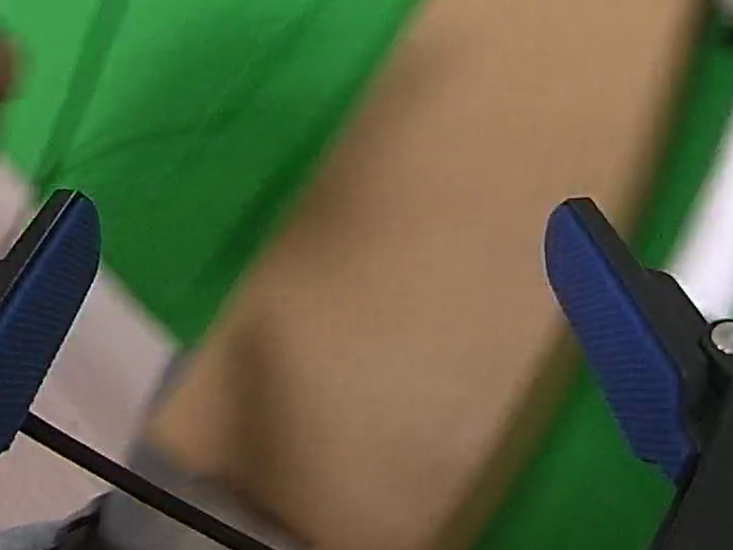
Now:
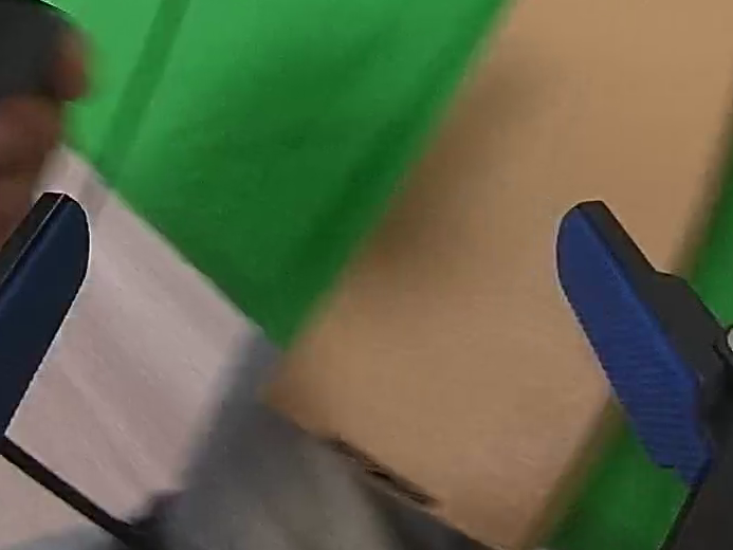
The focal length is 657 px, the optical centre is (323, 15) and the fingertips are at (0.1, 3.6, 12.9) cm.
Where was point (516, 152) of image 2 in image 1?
[420, 166]
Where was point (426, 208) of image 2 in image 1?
[331, 216]
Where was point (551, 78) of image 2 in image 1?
[458, 90]
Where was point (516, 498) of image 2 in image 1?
[410, 522]
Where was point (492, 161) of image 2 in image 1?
[395, 174]
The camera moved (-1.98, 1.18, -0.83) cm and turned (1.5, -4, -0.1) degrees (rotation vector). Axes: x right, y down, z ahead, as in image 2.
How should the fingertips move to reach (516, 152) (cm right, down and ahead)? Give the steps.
Match in image 1: (420, 166)
Lens distortion: too large to triangulate
Estimated depth ≈ 18.5 cm
Right of the camera ≈ 5.7 cm
Down from the camera ≈ 4.0 cm
From the fingertips = (right, down, depth) - fingertips = (5.7, 4.0, 18.5) - (0.1, 3.6, 12.9) = (5.6, 0.4, 5.6) cm
Would the fingertips close on that exact spot? no
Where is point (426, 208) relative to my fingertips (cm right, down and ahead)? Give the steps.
Match in image 1: (331, 216)
Lens distortion: too large to triangulate
Estimated depth ≈ 18.8 cm
Right of the camera ≈ 3.1 cm
Down from the camera ≈ 5.8 cm
From the fingertips = (right, down, depth) - fingertips = (3.1, 5.8, 18.8) - (0.1, 3.6, 12.9) = (3.0, 2.2, 5.9) cm
Would the fingertips close on that exact spot? no
